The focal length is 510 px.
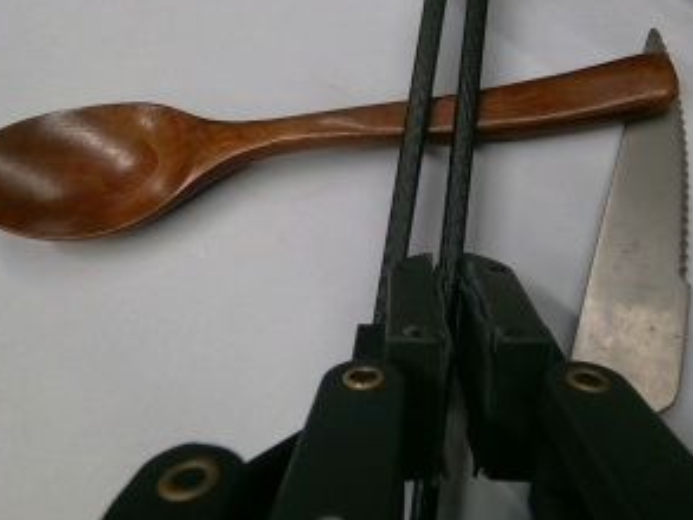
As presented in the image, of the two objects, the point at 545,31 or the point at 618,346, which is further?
the point at 545,31

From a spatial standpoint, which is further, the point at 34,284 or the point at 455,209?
the point at 34,284

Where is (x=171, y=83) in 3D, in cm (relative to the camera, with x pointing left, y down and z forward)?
(5.4, -5.5, 16.5)

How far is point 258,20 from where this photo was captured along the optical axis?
0.545ft

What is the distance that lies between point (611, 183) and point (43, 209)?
0.466 feet

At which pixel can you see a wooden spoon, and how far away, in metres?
[178,152], 0.137 metres

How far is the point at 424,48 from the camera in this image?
119mm

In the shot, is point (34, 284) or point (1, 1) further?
point (1, 1)

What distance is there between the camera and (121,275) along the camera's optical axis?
0.141 m

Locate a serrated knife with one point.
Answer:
(637, 268)

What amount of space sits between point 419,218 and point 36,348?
0.104 metres

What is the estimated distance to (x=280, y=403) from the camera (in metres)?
0.116

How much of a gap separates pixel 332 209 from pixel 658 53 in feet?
0.286

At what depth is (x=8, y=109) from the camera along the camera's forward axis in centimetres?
18.0

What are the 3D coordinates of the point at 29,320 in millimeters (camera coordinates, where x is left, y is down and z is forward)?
(84, 16, 144)

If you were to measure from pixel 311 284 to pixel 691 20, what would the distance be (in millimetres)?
119

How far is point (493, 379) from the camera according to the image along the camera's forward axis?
0.071 meters

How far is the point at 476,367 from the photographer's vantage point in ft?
0.252

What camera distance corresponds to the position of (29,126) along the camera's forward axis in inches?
5.76
